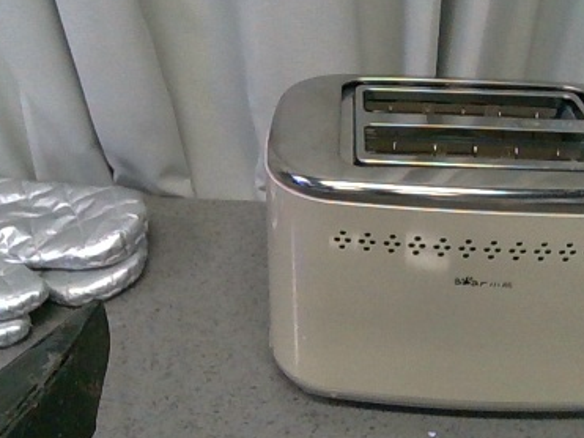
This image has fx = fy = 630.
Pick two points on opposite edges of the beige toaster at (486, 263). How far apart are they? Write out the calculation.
Physical span ≈ 22.1 cm
Edges: (481, 409), (493, 83)
Span in pixels = √((493 − 481)² + (409 − 83)²) = 326 px
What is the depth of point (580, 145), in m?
0.378
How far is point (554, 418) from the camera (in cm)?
41.5
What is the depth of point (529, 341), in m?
0.372
